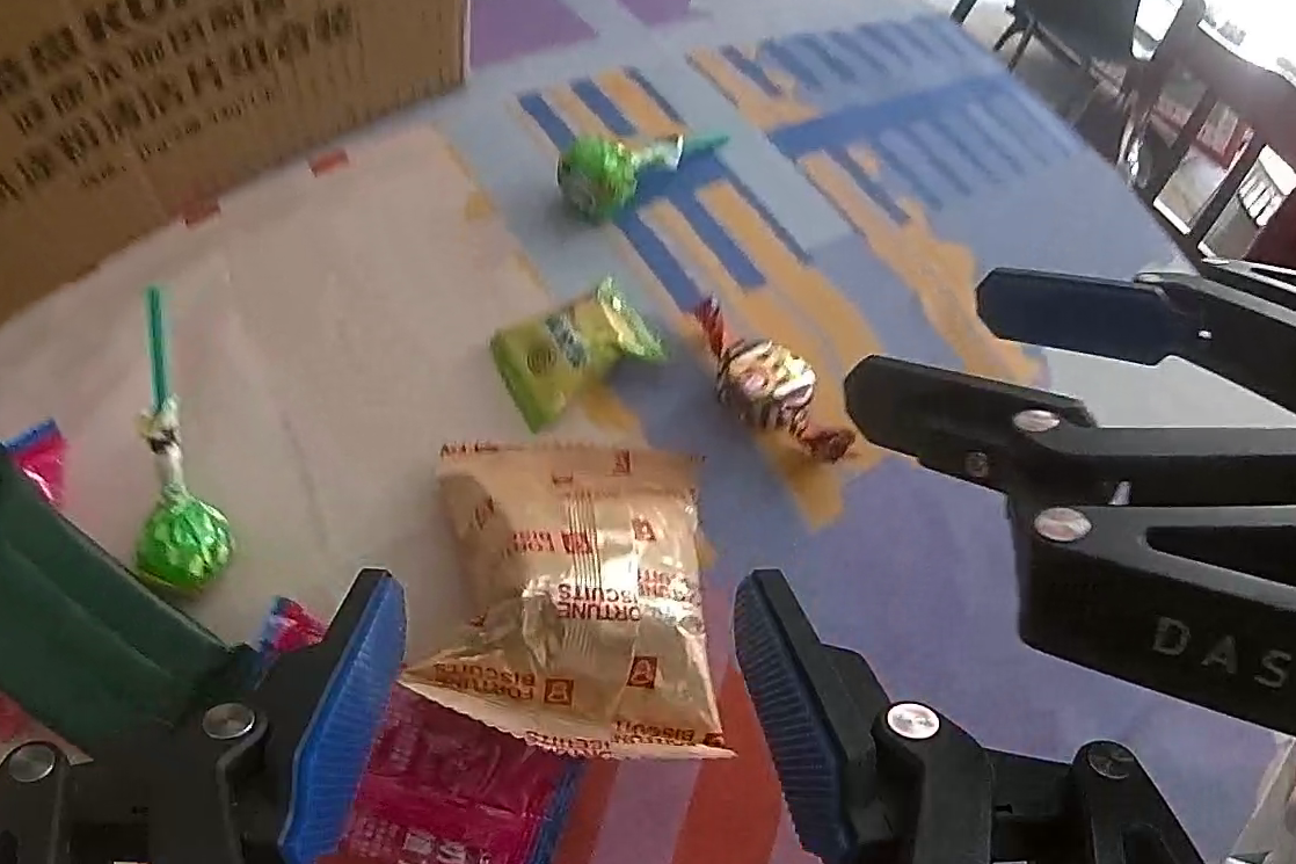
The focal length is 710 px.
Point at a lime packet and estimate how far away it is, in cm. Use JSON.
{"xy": [573, 357], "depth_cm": 18.8}
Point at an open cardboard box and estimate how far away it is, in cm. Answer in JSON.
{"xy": [115, 56], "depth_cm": 15.4}
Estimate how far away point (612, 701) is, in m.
0.127
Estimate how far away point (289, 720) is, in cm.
7.6
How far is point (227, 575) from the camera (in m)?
0.165
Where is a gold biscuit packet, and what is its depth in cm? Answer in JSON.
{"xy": [579, 578], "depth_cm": 13.3}
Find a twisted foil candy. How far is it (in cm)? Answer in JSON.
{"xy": [764, 386], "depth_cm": 18.2}
